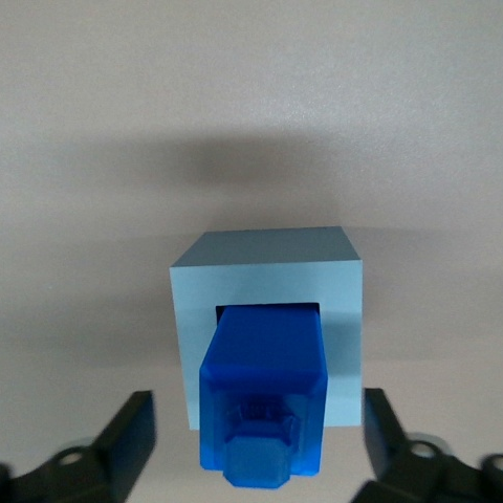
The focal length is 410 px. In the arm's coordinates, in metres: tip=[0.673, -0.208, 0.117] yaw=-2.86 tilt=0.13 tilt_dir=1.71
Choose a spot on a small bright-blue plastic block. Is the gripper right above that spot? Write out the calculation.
Small bright-blue plastic block: at (263, 376)
Where the gripper would land: (262, 390)
Error right in the image ≈ 0.001 m
Error up in the image ≈ 0.012 m
Image right, in the arm's axes = (cos(yaw), sin(yaw)) = (cos(-2.86), sin(-2.86)) = (-0.961, -0.278)
Image up, in the arm's axes = (-sin(yaw), cos(yaw)) = (0.278, -0.961)
Move = error right × image right + error up × image up = 0.001 × (-0.961, -0.278) + 0.012 × (0.278, -0.961) = (0.002, -0.012) m
New position = tip + move = (0.673, -0.208) + (0.002, -0.012) = (0.675, -0.220) m
Length of the move = √(0.002² + (-0.012)²) = 0.012 m
Lined up (within 0.02 m)? 0.012 < 0.02, so yes
